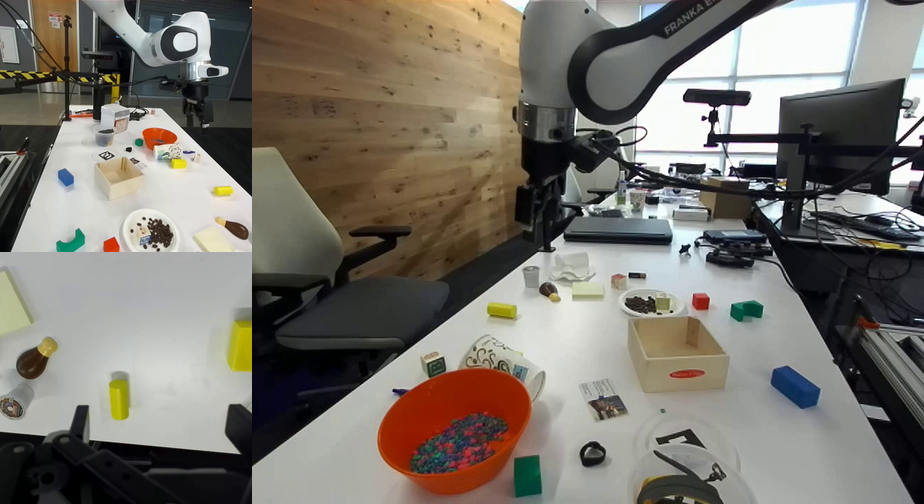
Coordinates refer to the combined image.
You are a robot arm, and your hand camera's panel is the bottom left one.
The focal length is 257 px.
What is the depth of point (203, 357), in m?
0.369
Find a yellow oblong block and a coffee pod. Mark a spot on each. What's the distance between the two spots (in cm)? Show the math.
Yellow oblong block: pixel (244, 348), depth ≈ 32.4 cm
Coffee pod: pixel (20, 400), depth ≈ 40.1 cm
Offset in the image plane ≈ 31.8 cm
Depth offset = 40.1 - 32.4 = 7.7 cm
Straight-line distance = √(offset in the image plane² + depth offset²) = √(31.8² + 7.7²) = 32.7 cm
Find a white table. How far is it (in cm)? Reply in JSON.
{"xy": [172, 315], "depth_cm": 34.3}
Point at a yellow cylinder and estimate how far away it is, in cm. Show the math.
Position in the image: (118, 400)
Edges: (118, 379), (119, 419)
Size in the image = √((119 - 118)² + (419 - 379)²) = 40 px
Physical size ≈ 6.6 cm
Depth = focal length × physical size / size in the image = 257 × 6.6 / 40 = 42.4 cm
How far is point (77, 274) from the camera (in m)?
0.335
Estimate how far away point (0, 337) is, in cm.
39.7
